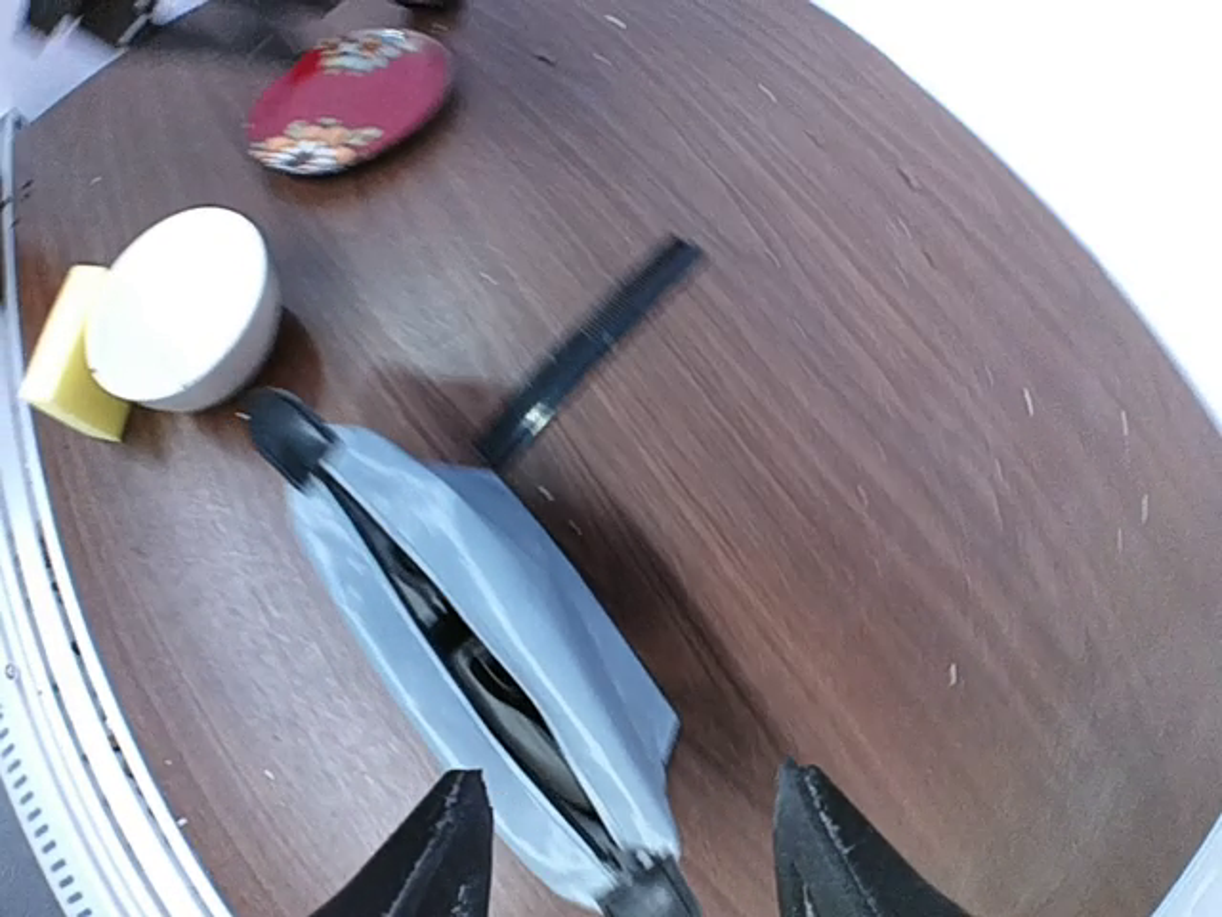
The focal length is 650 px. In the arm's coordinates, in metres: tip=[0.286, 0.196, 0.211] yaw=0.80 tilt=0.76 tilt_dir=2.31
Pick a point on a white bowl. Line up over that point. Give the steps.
White bowl: at (184, 319)
Going straight down, the gripper lands at: (612, 741)
Gap right in the picture ≈ -0.220 m
Gap up in the picture ≈ 0.186 m
Picture right, in the arm's axes = (cos(yaw), sin(yaw)) = (cos(0.80), sin(0.80)) = (0.697, 0.717)
Picture up, in the arm's axes = (-sin(yaw), cos(yaw)) = (-0.717, 0.697)
Move = gap right × picture right + gap up × picture up = -0.220 × (0.697, 0.717) + 0.186 × (-0.717, 0.697) = (-0.287, -0.028) m
Target = tip + move = (0.286, 0.196) + (-0.287, -0.028) = (-0.001, 0.168) m
Length of the move = √((-0.287)² + (-0.028)²) = 0.288 m
Lined up to begin with (within 0.02 m)? 0.288 ≥ 0.02, so no
